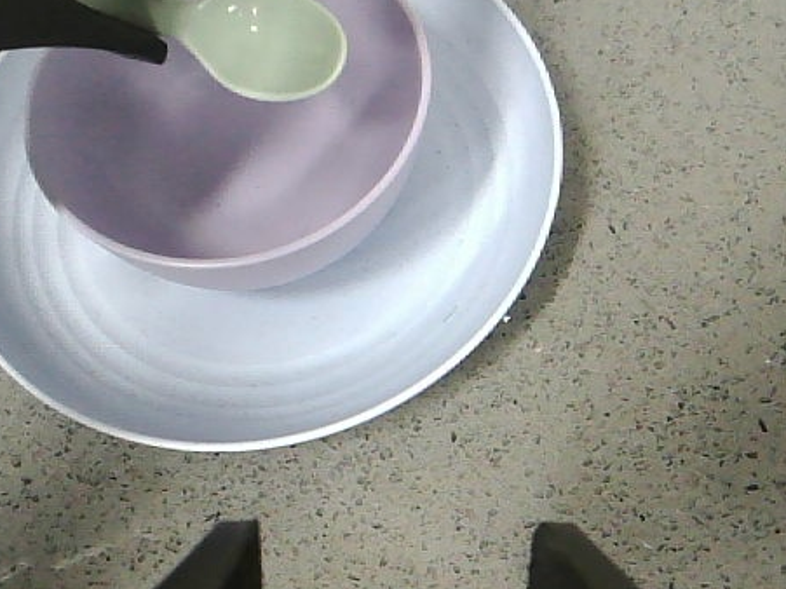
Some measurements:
Robot, how far are your fingertips from the spoon at 265,39? Reply in plain English.

Looks like 203 mm.

